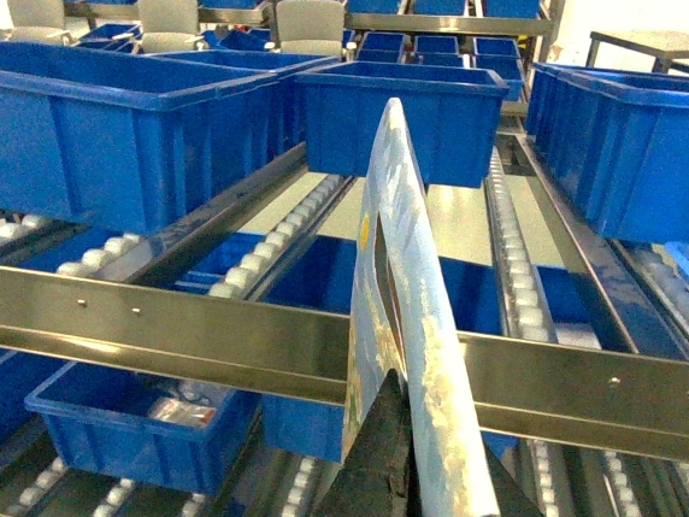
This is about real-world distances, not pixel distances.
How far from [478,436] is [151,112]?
541 millimetres

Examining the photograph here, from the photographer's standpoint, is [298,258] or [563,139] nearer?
[298,258]

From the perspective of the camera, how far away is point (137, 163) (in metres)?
0.545

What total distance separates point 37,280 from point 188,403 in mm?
664

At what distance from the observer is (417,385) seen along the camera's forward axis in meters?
0.077

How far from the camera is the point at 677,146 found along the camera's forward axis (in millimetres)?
515

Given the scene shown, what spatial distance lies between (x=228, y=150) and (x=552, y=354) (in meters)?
0.509

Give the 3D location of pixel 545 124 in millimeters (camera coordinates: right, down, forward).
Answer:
(381, -254, 907)

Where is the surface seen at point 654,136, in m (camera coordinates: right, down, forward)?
(0.338, -0.133, 0.514)

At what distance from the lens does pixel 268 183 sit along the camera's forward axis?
781mm

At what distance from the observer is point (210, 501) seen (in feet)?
2.870

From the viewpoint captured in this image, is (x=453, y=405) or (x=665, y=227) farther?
(x=665, y=227)

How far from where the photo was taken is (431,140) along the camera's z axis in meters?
0.822

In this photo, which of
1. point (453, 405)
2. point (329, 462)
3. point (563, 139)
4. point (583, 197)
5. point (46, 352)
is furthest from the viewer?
point (329, 462)

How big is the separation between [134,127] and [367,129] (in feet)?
1.368

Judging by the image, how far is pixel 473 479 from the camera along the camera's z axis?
0.065 m

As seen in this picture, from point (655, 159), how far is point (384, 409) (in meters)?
0.579

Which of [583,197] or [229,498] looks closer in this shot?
[583,197]

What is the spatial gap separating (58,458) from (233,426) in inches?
14.30

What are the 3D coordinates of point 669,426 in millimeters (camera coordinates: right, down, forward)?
(255, 132, 364)

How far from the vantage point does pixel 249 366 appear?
1.443ft

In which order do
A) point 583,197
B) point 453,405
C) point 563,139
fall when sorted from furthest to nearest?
1. point 563,139
2. point 583,197
3. point 453,405

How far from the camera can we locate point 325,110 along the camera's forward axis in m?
0.844
